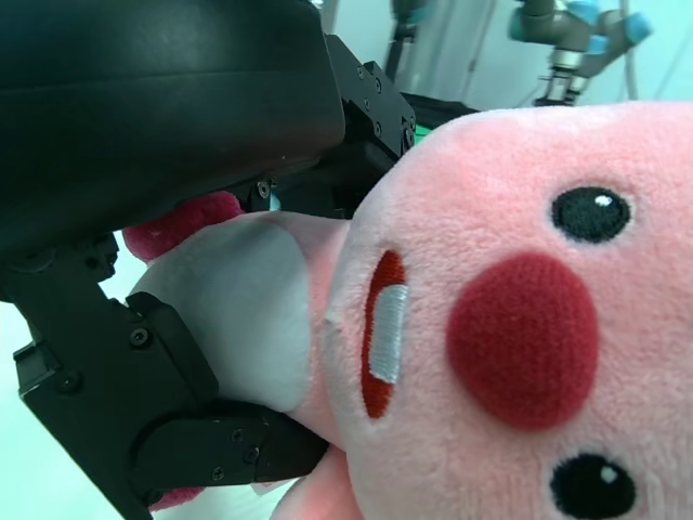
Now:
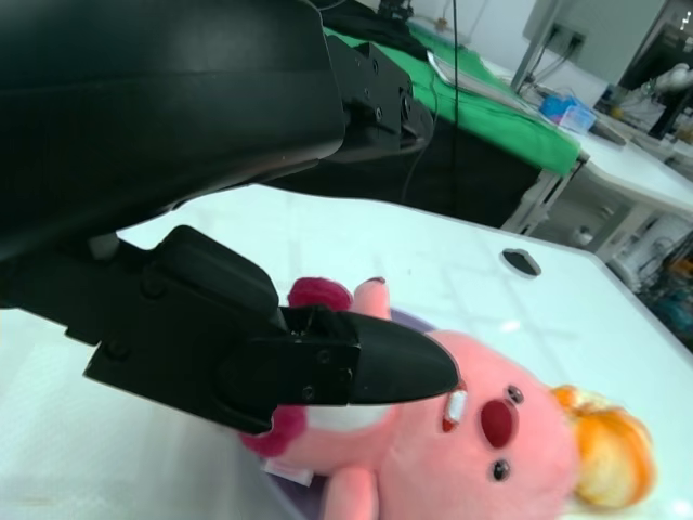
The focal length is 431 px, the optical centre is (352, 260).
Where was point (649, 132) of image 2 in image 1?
out of view
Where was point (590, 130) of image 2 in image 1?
out of view
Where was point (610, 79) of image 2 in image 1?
out of view
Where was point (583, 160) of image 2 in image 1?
out of view
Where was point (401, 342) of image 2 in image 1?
on the gripper
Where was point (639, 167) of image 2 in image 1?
out of view
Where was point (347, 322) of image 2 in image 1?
on the gripper
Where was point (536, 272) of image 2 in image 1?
out of view
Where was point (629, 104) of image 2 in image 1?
out of view
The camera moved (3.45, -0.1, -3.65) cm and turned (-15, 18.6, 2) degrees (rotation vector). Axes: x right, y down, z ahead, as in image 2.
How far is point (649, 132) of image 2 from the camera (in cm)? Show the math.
Match in image 1: out of view, so can't triangulate
Depth: about 241.0 cm
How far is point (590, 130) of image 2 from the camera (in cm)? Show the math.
Match in image 1: out of view, so can't triangulate
Depth: about 133.6 cm
